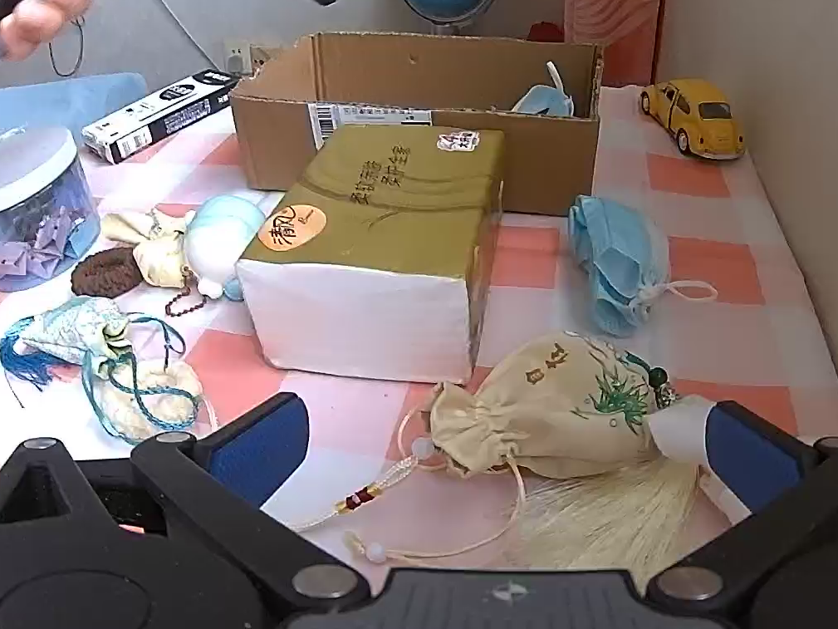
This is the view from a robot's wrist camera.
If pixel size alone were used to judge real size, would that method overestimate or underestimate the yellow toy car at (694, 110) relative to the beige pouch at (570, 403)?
Underestimate
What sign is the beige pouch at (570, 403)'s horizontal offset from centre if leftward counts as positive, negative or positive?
Negative
